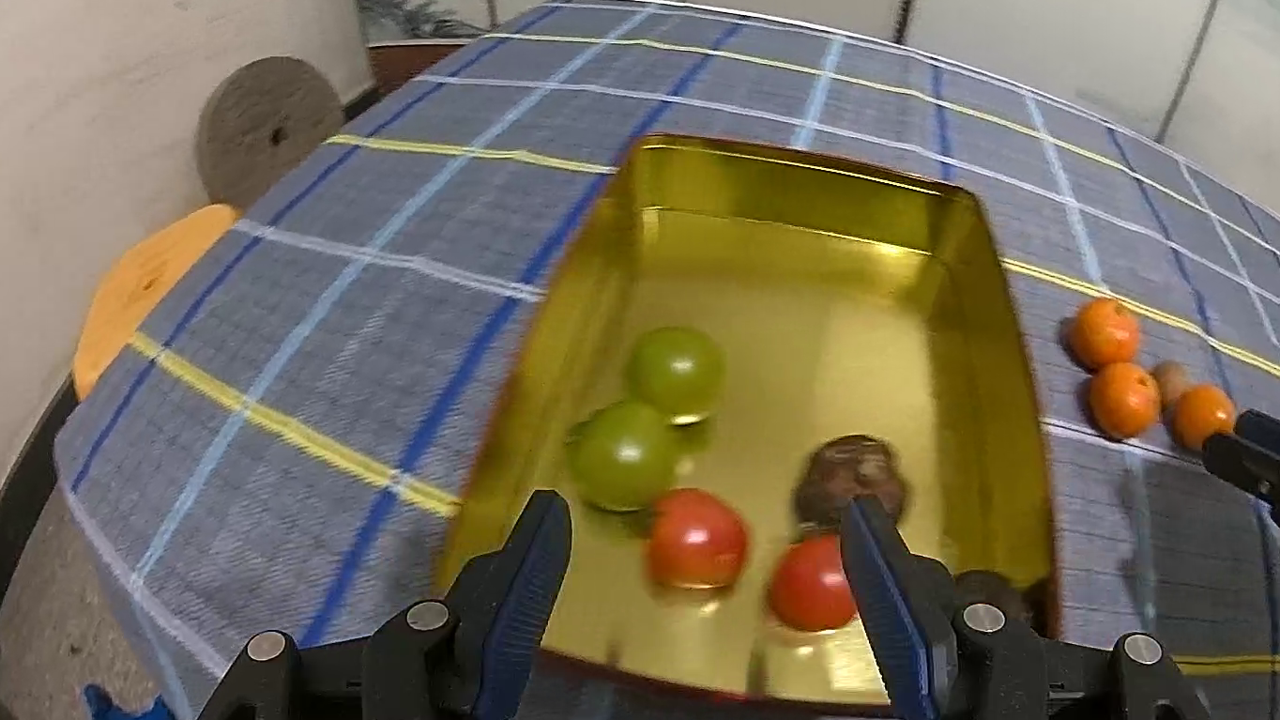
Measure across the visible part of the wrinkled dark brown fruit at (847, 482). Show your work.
Actual size ≈ 3.7 cm
Edges: (795, 490), (900, 474)
Size in pixels = √((900 - 795)² + (490 - 474)²) = 106 px
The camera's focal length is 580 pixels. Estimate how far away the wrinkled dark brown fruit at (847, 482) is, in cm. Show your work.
Depth = focal length × actual size / size in pixels = 580 × 3.7 / 106 = 20.2 cm
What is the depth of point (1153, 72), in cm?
63.8
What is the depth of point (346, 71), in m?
1.323
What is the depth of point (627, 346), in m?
0.245
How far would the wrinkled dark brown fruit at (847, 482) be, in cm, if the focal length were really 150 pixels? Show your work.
Depth = focal length × actual size / size in pixels = 150 × 3.7 / 106 = 5.2 cm
